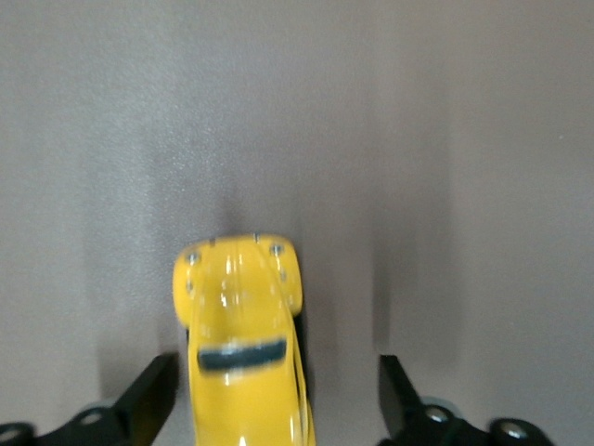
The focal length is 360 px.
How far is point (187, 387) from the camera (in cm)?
15.3
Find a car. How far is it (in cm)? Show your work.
Position in the image: (243, 340)
Edge pixels: (187, 348), (297, 338)
Span in pixels = √((297 − 187)² + (348 − 338)²) = 110 px
True span ≈ 3.9 cm
Distance = focal length × true span ÷ span in pixels = 360 × 3.9 ÷ 110 = 12.8 cm
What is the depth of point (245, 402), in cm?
12.2
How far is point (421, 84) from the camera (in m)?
0.159
